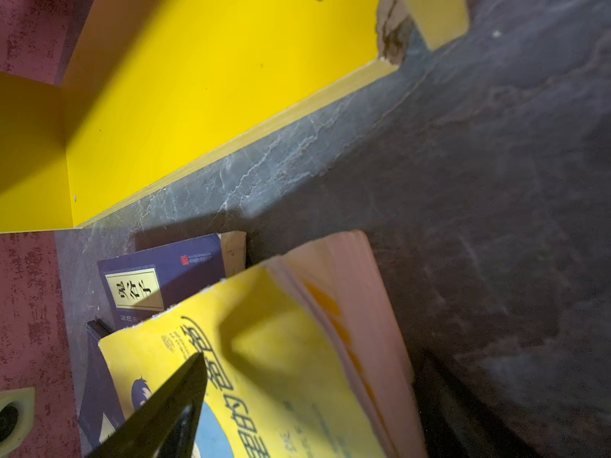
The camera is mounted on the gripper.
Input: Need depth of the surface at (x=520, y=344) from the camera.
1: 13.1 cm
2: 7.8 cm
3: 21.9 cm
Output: 2
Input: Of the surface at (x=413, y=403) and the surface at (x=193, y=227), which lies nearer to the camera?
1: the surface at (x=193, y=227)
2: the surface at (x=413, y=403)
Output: 2
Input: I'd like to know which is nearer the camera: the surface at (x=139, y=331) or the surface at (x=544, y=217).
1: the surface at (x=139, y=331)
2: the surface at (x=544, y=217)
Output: 2
